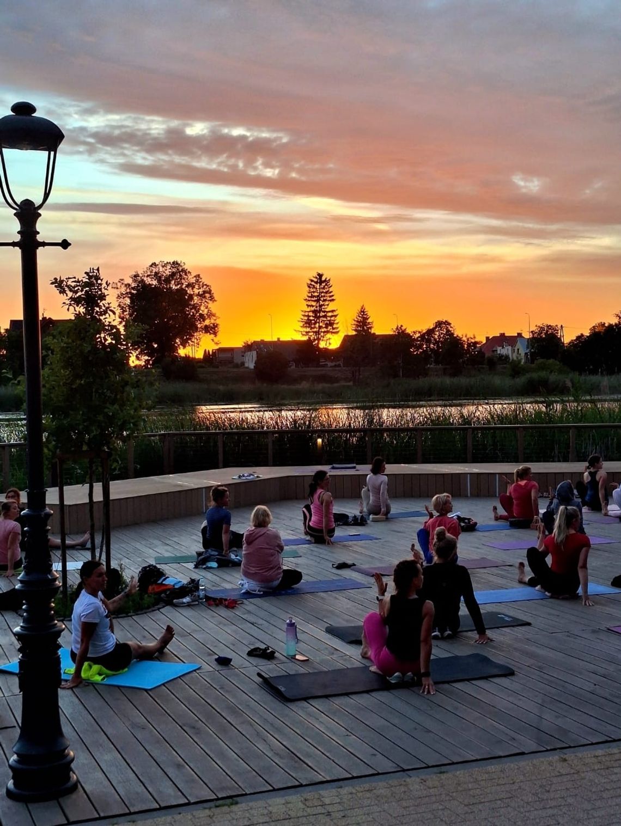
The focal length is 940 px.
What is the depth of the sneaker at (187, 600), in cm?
893.8
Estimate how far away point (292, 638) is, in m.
7.090
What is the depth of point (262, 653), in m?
7.176
